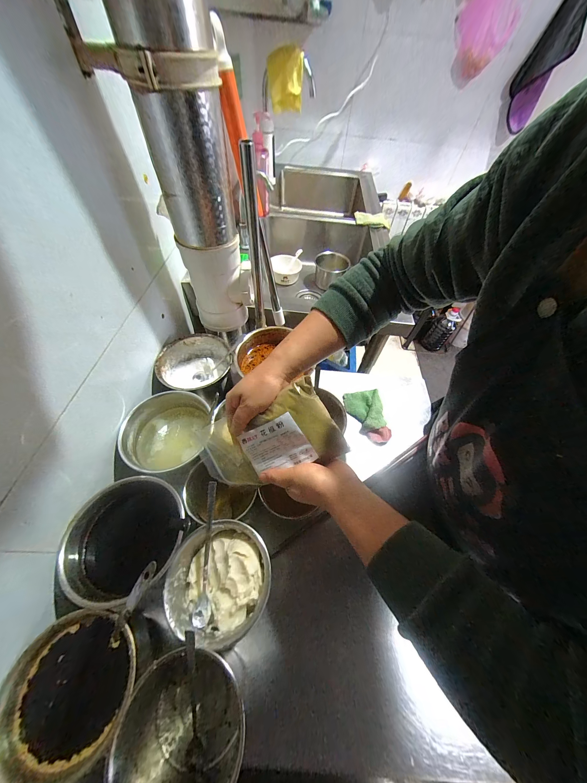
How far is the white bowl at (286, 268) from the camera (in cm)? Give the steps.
Opposite edges: (286, 254), (286, 286)
Actual size ≈ 13.2 cm
Apparent size = 286 - 254 = 32 px
Focal length ≈ 250 px
Depth = focal length * actual size / apparent size = 250 * 13.2 / 32 = 103.1 cm
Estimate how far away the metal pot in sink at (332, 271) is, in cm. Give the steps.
Opposite edges: (324, 251), (324, 291)
Actual size ≈ 16.6 cm
Apparent size = 291 - 251 = 40 px
Depth = focal length * actual size / apparent size = 250 * 16.6 / 40 = 103.8 cm
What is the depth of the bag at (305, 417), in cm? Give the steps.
Opposite edges: (202, 456), (333, 413)
Actual size ≈ 20.4 cm
Apparent size = sqrt((333 - 202)^2 + (456 - 413)^2) = 138 px
Depth = focal length * actual size / apparent size = 250 * 20.4 / 138 = 37.0 cm
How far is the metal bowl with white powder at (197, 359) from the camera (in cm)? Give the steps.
Opposite edges: (154, 362), (231, 362)
Actual size ≈ 17.7 cm
Apparent size = 231 - 154 = 77 px
Depth = focal length * actual size / apparent size = 250 * 17.7 / 77 = 57.5 cm
